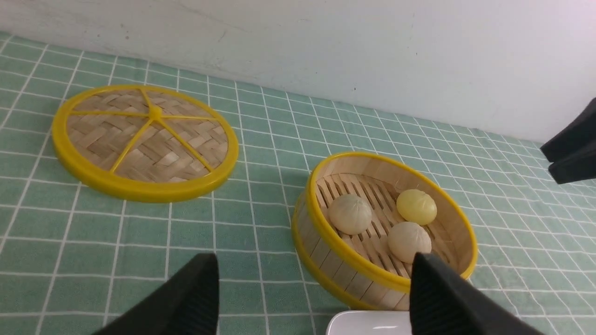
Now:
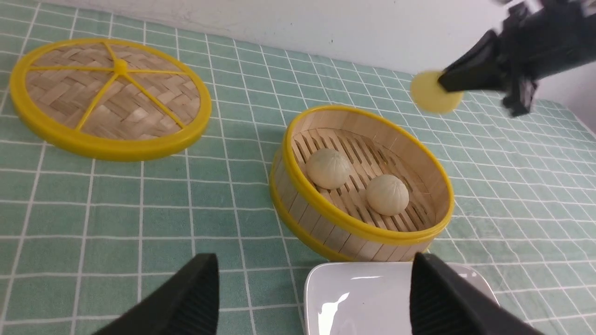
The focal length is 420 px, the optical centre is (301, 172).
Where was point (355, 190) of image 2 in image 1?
[377, 236]
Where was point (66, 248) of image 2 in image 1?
[95, 287]
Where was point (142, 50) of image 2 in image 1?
[175, 96]
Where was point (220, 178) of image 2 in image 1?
[244, 221]
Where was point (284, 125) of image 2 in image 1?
[307, 170]
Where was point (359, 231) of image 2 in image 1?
[381, 279]
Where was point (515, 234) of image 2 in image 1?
[540, 285]
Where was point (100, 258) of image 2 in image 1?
[127, 298]
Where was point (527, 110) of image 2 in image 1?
moved
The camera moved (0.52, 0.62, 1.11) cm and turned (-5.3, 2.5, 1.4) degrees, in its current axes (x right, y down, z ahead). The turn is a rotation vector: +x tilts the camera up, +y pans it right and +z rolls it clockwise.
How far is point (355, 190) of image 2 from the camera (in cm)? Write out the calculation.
Match in image 1: (377, 236)
Lens distortion: small
Without the rotation = (377, 236) rotated by (5.3, -2.5, -1.4) degrees = (359, 195)
Parallax in y = 195 - 190 = 5 px, too small to triangulate
Estimated depth ~ 51.2 cm
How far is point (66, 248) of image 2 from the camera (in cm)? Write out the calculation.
Match in image 1: (95, 287)
Lens distortion: small
Without the rotation = (95, 287) rotated by (5.3, -2.5, -1.4) degrees = (79, 253)
Parallax in x = 79 - 66 = 13 px
Pixels from centre = 79 - 301 = -222 px
Depth = (focal length * move right - pixels from centre * move ahead) / parallax = (420 * 0.52 - (-222) * 1.11) / 13 = (218.4 - (-246.42)) / 13 = 464.82 / 13 = 35.8 cm
